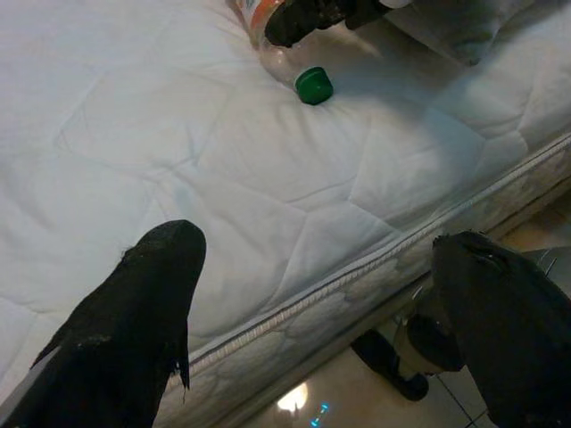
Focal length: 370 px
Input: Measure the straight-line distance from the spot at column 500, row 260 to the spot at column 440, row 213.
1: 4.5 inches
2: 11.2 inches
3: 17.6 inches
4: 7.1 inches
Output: 2
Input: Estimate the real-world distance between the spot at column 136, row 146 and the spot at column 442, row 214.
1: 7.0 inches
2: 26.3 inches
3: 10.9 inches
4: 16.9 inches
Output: 3
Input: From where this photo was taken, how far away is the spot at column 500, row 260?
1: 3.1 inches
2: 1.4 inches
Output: 1
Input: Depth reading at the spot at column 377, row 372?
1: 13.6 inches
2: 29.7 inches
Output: 2
